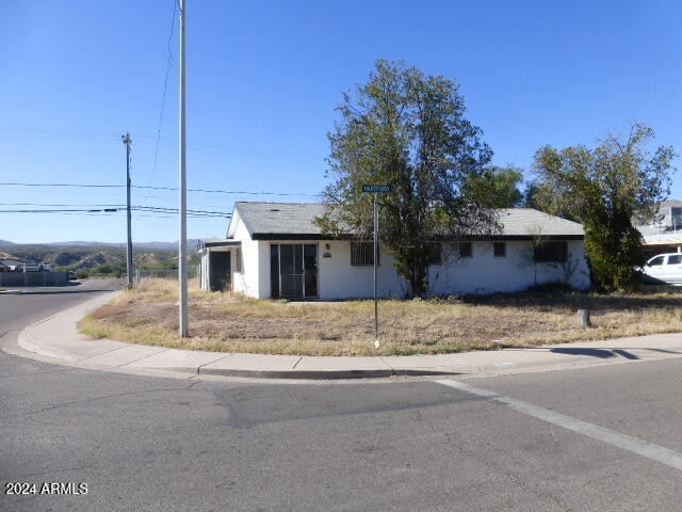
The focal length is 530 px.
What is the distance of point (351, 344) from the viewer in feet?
34.4

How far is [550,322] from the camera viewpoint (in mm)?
13430

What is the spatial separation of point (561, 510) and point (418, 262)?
14.6 meters

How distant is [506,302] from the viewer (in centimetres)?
1834

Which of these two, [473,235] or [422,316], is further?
[473,235]

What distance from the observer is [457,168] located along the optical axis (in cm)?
1703

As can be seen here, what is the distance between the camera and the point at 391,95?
54.9 feet

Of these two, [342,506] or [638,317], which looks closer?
[342,506]

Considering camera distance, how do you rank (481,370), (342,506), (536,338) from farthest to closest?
(536,338), (481,370), (342,506)

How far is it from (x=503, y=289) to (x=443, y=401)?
53.7ft

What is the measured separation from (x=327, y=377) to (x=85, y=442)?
12.8 ft

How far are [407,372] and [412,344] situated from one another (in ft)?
6.99

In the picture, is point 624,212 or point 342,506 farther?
point 624,212

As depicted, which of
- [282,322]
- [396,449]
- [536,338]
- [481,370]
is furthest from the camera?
[282,322]

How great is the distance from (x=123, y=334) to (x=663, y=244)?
119 feet

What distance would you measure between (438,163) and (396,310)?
487 cm

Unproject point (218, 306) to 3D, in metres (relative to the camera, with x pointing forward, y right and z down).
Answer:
(18.20, -4.16, 1.73)

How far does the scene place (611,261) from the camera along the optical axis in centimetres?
2041

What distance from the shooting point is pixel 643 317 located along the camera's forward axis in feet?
46.4

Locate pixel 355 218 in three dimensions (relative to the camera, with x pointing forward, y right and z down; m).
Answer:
(17.42, 0.47, -1.23)

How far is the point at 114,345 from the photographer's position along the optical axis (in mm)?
11336

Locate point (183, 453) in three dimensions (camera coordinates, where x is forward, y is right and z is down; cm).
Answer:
(498, -147, 185)

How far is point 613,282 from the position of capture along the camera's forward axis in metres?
20.6
